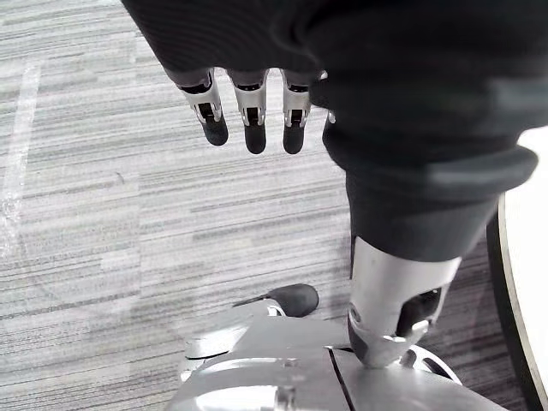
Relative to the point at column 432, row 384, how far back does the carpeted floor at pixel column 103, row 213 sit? Just about 46.0 cm.
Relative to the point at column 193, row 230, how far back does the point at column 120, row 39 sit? Just about 20.7 cm.
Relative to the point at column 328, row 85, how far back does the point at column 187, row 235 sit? Just about 51.2 cm.
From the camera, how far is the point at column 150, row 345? The point at column 150, row 345 sits about 50.0 cm away.
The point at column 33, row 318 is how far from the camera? The camera is 50.8 cm from the point at column 33, row 318.
